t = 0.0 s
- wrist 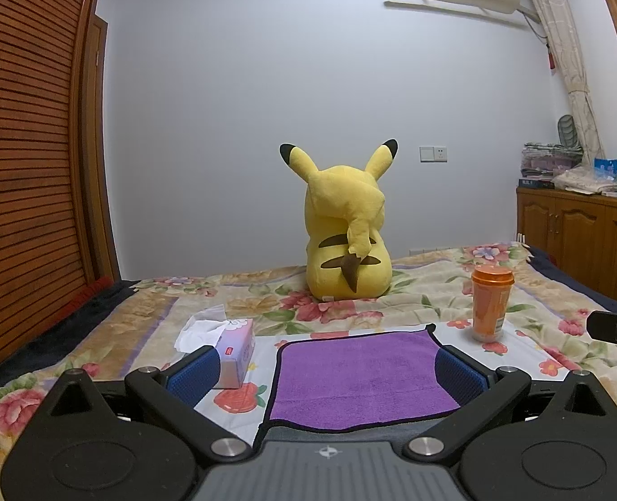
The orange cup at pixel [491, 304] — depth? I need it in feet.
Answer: ~1.7 feet
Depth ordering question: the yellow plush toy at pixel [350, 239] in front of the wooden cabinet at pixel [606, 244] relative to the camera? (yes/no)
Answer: yes
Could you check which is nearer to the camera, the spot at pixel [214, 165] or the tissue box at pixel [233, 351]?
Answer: the tissue box at pixel [233, 351]
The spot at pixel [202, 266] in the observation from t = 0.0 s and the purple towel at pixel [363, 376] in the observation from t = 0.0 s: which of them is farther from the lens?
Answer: the spot at pixel [202, 266] in the observation from t = 0.0 s
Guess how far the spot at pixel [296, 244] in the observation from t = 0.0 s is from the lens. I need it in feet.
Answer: ~6.3 feet
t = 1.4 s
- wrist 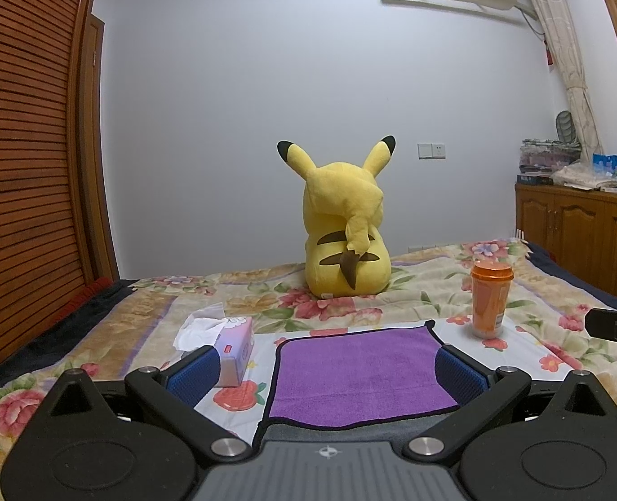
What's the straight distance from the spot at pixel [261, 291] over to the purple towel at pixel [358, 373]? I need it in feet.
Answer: ~1.8 feet
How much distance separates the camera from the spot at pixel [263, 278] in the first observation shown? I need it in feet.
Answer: ~3.7 feet
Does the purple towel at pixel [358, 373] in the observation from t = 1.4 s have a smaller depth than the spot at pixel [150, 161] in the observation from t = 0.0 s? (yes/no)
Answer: yes
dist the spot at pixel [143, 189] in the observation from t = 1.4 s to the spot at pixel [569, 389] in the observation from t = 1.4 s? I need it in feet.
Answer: ~6.9 feet
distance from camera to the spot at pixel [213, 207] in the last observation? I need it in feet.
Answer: ~6.1 feet
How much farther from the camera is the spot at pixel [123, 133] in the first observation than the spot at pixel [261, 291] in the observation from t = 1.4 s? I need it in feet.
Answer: 2.5 feet
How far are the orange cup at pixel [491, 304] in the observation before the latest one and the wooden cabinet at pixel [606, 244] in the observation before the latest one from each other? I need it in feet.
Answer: ~3.9 feet
